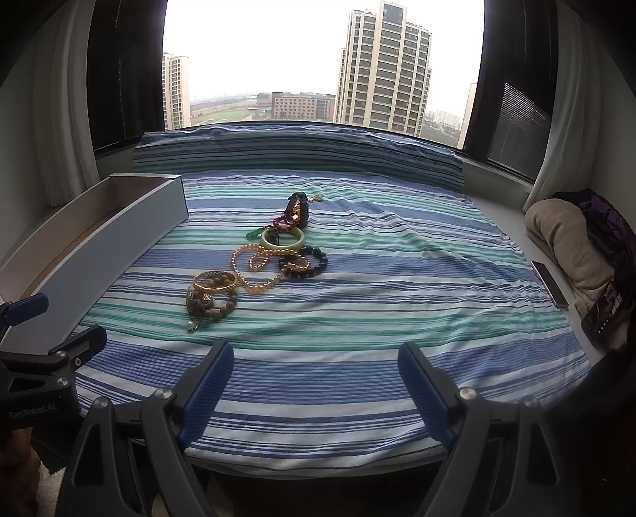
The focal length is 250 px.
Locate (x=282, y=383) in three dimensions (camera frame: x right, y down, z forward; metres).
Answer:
(-0.035, 0.120, 0.249)

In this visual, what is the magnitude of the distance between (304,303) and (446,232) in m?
0.401

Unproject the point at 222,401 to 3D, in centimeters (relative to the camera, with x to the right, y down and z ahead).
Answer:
(-9.9, 13.7, 22.4)

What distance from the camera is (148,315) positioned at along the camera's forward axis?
291 millimetres

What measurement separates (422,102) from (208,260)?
3.143 ft

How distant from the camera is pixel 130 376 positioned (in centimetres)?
22.0

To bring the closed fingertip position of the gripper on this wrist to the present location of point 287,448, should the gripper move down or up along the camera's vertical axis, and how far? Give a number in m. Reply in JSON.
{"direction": "down", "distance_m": 0.134}

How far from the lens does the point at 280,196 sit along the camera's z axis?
0.574m

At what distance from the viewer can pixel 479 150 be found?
30.85 inches

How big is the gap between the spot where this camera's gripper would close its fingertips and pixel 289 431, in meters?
0.148

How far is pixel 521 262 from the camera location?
0.469m

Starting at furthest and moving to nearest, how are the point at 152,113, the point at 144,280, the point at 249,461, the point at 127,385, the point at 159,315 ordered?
the point at 152,113 > the point at 144,280 > the point at 159,315 > the point at 127,385 > the point at 249,461

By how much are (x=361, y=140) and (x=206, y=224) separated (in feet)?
1.785

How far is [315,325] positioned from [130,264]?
13.91 inches

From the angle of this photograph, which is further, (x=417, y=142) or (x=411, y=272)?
(x=417, y=142)

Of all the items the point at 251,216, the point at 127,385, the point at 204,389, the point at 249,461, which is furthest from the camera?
the point at 251,216

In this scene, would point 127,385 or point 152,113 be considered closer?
point 127,385

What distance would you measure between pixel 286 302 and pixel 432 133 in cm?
94.3

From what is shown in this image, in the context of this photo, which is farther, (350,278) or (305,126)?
(305,126)

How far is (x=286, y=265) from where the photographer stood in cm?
36.7

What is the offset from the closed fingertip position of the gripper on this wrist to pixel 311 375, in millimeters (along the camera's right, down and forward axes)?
(-5, 77, 130)

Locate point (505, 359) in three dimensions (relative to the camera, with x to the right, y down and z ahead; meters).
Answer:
(0.293, 0.130, 0.271)

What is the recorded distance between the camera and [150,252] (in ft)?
1.285

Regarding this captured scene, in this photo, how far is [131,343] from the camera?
0.835 ft

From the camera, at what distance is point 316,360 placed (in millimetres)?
275

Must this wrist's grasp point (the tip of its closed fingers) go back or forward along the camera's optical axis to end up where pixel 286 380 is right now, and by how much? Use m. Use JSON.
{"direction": "forward", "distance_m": 0.123}

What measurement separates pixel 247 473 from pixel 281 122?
37.22 inches
